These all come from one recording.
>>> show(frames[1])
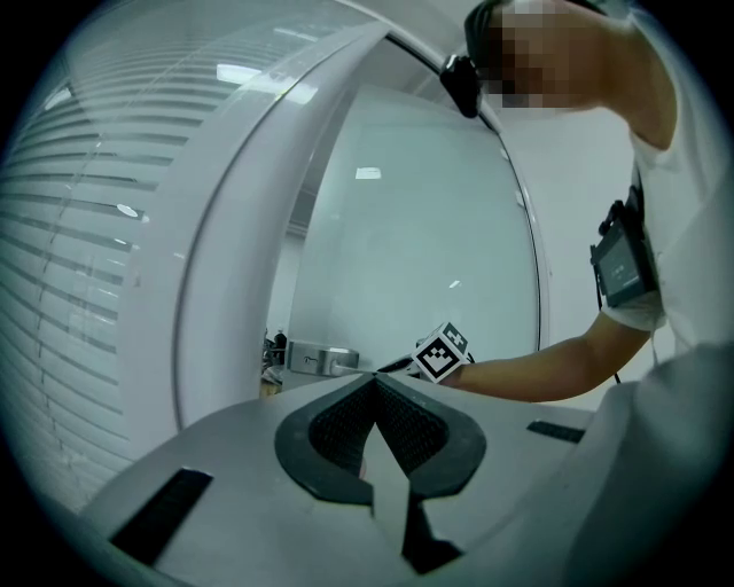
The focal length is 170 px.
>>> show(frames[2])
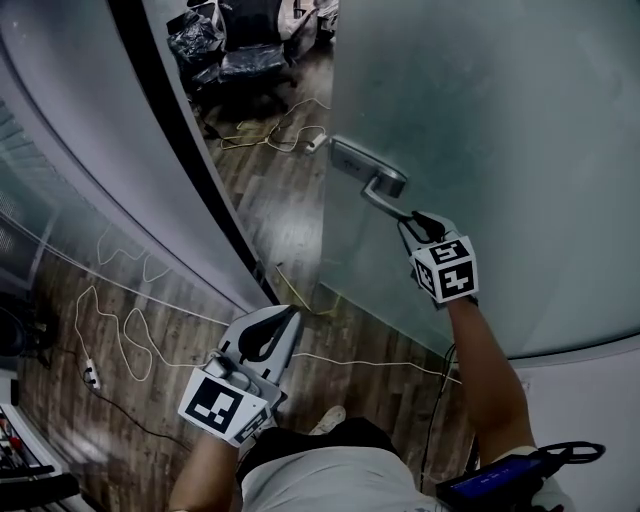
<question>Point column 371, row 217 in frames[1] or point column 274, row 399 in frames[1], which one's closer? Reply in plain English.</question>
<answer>Of the two, point column 274, row 399 in frames[1] and point column 371, row 217 in frames[1], the one nearest the camera is point column 274, row 399 in frames[1].</answer>
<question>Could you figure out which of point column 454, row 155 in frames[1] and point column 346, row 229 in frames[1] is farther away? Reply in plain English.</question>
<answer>Given point column 454, row 155 in frames[1] and point column 346, row 229 in frames[1], the farther one from the lens is point column 454, row 155 in frames[1].</answer>
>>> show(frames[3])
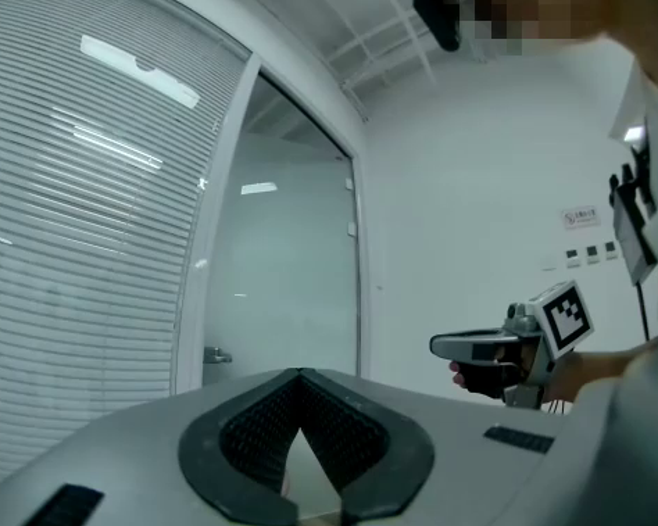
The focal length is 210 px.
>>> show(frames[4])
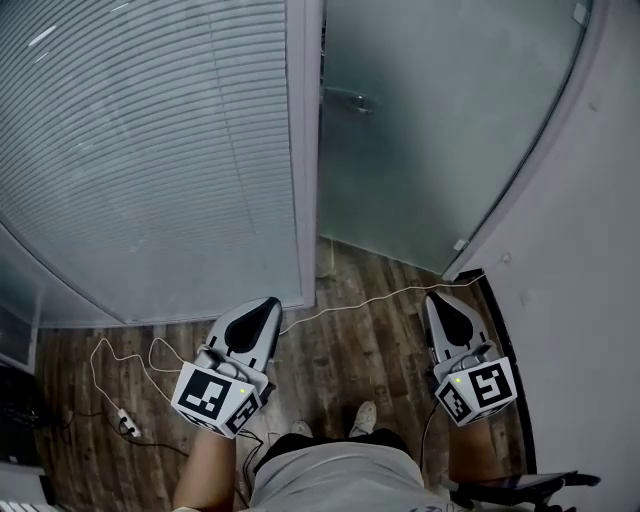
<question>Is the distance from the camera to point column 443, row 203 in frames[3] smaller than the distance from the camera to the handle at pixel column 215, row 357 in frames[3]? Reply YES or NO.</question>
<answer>NO</answer>
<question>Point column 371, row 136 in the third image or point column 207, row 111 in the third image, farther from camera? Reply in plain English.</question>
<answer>When point column 371, row 136 in the third image and point column 207, row 111 in the third image are compared by camera distance, the farther is point column 371, row 136 in the third image.</answer>
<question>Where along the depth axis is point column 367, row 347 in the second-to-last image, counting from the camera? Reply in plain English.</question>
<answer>The distance from the camera to point column 367, row 347 in the second-to-last image comes out to 44.2 in.</answer>
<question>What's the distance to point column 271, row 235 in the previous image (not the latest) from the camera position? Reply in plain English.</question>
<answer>In camera coordinates, point column 271, row 235 in the previous image (not the latest) has a depth of 28.3 in.</answer>
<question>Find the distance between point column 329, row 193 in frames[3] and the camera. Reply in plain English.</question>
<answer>Measured from the camera, point column 329, row 193 in frames[3] is 44.0 in away.</answer>
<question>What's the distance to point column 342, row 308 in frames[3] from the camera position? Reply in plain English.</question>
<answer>The scene depth at point column 342, row 308 in frames[3] is 41.5 in.</answer>
